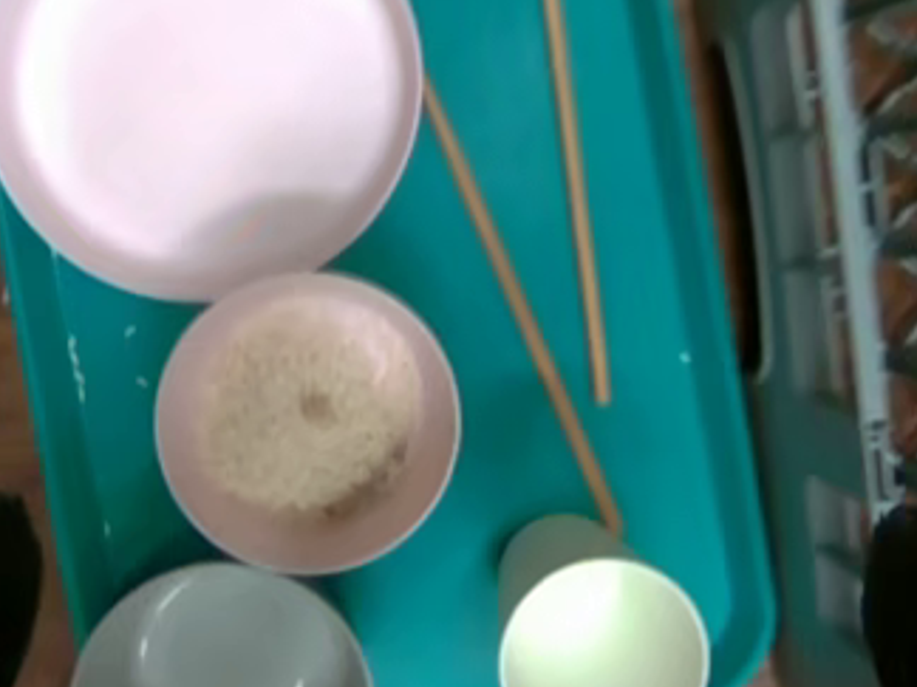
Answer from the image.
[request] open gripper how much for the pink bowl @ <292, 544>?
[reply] approximately 120mm
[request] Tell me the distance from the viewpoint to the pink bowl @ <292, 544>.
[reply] approximately 377mm
